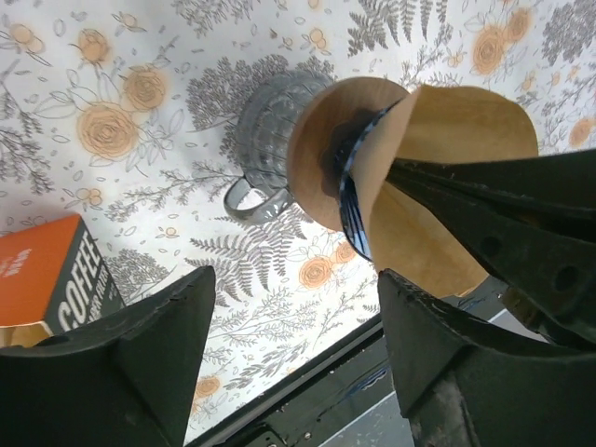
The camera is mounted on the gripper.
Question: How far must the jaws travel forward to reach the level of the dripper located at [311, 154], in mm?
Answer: Still 90 millimetres.

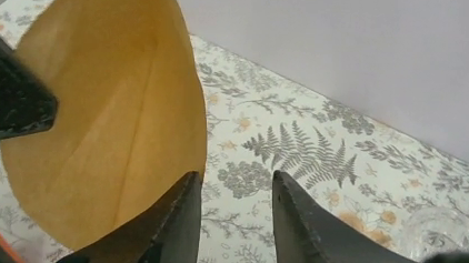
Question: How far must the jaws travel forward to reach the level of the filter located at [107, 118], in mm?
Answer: Still 19 millimetres.

